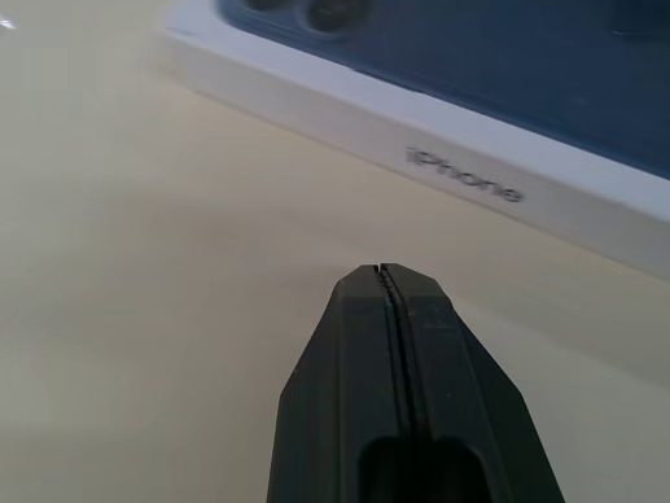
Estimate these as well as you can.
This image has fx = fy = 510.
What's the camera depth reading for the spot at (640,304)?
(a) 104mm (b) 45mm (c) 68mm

(a)

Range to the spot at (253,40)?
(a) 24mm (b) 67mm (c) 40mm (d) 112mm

(d)

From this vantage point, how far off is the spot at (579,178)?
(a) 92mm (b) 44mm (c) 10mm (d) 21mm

(a)

